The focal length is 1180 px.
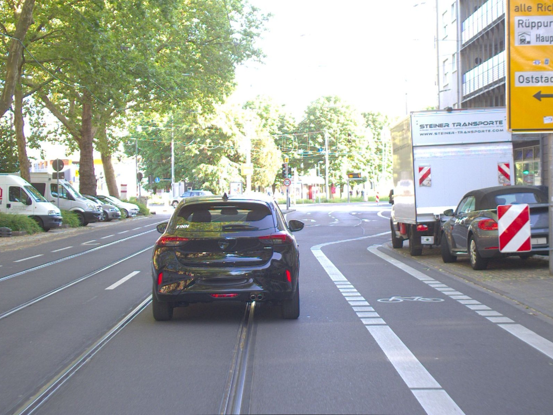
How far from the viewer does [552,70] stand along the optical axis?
19.0 m

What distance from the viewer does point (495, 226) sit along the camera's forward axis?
21.3 meters

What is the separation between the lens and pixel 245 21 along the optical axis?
77.2 metres

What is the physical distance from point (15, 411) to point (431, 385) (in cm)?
317

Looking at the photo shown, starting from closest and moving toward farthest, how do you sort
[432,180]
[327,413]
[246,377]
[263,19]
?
1. [327,413]
2. [246,377]
3. [432,180]
4. [263,19]

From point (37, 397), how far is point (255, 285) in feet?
13.3

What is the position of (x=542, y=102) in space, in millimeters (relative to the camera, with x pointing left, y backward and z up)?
(-4276, -19006, 1678)

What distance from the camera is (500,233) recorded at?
750 inches

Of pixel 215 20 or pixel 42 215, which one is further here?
pixel 215 20

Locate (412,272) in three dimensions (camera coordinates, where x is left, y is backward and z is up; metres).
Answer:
(-2.44, -21.21, -1.15)

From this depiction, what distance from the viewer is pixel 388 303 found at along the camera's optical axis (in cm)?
1559

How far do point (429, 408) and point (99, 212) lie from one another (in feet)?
165

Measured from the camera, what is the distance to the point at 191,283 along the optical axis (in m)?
12.8

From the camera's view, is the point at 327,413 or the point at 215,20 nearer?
the point at 327,413

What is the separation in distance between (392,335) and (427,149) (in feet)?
43.6

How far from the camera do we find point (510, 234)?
19018mm

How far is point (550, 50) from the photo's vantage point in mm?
18963

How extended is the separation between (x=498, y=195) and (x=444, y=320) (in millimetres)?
8376

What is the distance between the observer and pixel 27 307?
1588 cm

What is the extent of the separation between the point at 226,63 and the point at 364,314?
64824mm

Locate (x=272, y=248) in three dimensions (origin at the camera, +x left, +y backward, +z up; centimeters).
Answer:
(5, -1277, -44)

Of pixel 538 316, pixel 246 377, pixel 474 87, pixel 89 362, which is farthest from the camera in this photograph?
pixel 474 87

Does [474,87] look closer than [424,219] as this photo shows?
No
